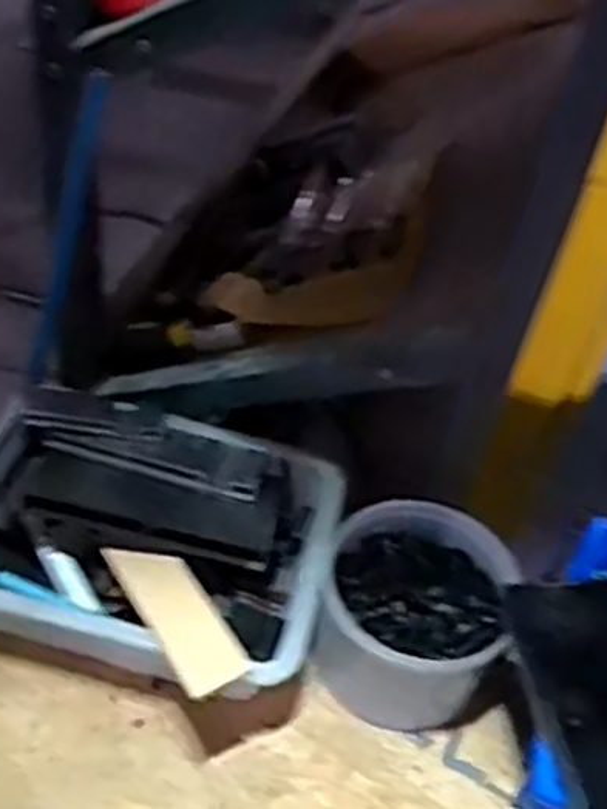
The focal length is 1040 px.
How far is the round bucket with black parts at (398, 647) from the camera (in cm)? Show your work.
Edge pixels: (441, 504), (392, 731)
Actual size ≈ 14.6 cm
Apparent size = √((441 − 392)² + (731 − 504)²) = 232 px
Depth = focal length × actual size ÷ apparent size = 1040 × 14.6 ÷ 232 = 65.4 cm
